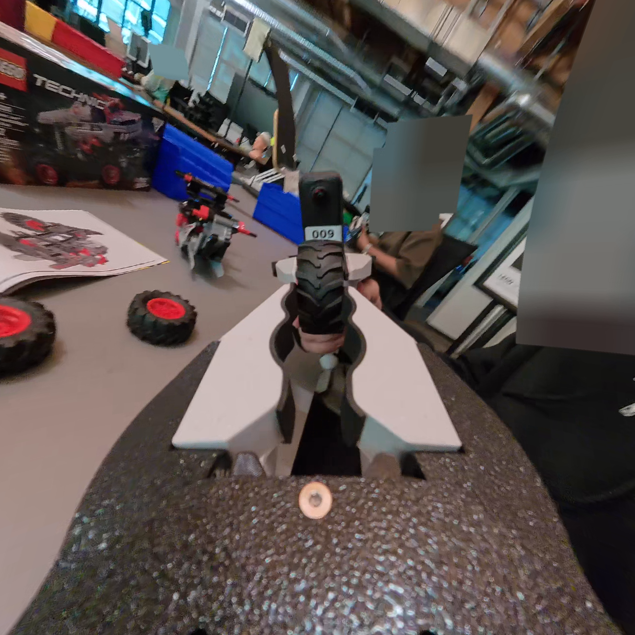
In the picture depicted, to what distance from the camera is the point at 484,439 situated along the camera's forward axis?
65mm

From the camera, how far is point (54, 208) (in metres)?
0.322

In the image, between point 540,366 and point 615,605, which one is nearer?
point 615,605

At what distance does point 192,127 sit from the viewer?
2.722 metres

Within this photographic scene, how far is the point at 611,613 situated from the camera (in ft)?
0.479

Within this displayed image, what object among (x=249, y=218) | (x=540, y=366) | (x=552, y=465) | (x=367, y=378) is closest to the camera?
(x=367, y=378)

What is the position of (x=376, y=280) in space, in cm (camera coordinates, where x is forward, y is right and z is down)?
(131.1, 29.1, -18.3)

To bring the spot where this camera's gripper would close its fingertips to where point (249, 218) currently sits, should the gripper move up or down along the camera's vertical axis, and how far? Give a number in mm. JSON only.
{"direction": "up", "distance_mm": 274}

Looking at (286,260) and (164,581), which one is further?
(286,260)

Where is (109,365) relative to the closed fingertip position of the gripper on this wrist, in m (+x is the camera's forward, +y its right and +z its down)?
(0.046, -0.155, 0.050)

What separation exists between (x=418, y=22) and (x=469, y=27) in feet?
1.654

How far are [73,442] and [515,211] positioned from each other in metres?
5.682

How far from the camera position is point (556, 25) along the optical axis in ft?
7.916

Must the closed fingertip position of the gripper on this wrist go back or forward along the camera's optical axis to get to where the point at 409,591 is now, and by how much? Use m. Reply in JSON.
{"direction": "back", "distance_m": 0.113}

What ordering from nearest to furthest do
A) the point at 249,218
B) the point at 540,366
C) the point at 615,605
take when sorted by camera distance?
the point at 615,605
the point at 540,366
the point at 249,218

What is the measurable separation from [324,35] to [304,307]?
257.84 inches

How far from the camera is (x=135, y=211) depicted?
0.427m

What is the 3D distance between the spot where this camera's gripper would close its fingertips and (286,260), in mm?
59

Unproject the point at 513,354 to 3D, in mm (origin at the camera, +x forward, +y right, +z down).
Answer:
(315, 231, 43)

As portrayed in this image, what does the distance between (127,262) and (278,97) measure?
119.9 centimetres

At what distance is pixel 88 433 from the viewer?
0.520ft

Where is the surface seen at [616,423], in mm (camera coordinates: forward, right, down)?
(202, 227, 81)

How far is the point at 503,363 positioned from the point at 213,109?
149.43 inches

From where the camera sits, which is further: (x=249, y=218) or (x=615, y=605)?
(x=249, y=218)

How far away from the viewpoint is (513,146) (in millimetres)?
3574

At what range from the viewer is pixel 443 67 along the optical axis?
3086 mm

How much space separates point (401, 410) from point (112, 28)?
6662mm
